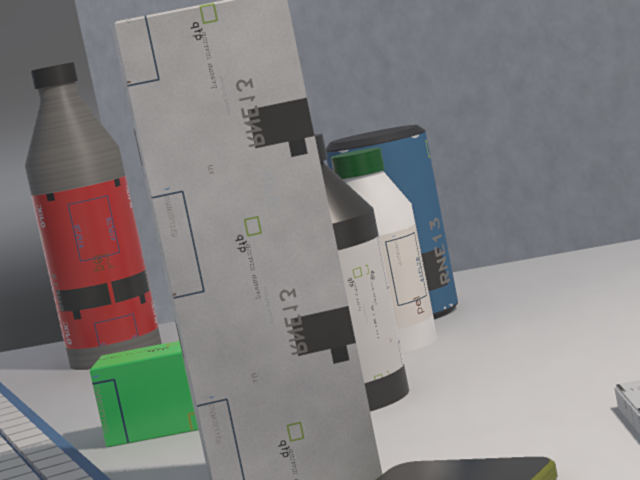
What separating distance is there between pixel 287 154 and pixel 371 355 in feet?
0.60

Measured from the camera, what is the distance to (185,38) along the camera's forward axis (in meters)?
0.59

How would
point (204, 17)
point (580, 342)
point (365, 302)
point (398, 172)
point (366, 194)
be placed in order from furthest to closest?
point (398, 172)
point (366, 194)
point (580, 342)
point (365, 302)
point (204, 17)

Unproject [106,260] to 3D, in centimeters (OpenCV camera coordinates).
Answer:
(-14.4, 1.4, 101.8)

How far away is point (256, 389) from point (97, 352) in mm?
436

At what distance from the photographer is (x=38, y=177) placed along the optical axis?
1.02 meters

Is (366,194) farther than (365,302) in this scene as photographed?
Yes

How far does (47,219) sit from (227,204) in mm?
447

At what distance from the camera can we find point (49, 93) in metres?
1.02

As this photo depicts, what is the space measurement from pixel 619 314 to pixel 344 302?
30.3 cm

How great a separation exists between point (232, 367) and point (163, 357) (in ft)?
0.61

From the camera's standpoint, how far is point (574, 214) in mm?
4648

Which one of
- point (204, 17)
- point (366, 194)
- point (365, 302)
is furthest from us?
point (366, 194)

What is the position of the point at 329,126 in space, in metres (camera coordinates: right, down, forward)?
(0.033, -0.398, 5.290)

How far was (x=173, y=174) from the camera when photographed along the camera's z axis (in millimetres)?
594

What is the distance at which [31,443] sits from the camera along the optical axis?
75.9 cm

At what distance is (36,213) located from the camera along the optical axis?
1.03 m

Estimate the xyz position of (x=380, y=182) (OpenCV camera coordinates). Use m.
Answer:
(0.035, -0.034, 0.878)

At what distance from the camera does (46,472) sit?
0.69 meters

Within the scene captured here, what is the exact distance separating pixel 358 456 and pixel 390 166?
35.2 centimetres

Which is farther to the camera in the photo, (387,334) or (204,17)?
(387,334)

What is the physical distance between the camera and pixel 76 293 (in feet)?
3.35

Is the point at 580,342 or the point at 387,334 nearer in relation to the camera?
the point at 387,334
